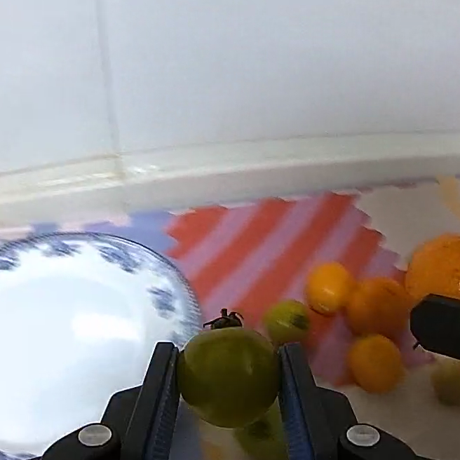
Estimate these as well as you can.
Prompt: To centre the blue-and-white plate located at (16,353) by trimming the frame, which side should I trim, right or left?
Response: Right

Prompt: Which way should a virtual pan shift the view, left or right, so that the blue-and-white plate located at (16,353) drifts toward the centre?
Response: Left

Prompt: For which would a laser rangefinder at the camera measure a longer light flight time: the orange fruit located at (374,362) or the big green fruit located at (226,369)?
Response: The orange fruit

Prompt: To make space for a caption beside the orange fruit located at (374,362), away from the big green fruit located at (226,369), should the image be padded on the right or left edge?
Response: Right

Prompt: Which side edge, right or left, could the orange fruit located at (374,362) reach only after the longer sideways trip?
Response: Left

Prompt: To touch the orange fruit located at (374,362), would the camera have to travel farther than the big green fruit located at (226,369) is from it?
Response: Yes

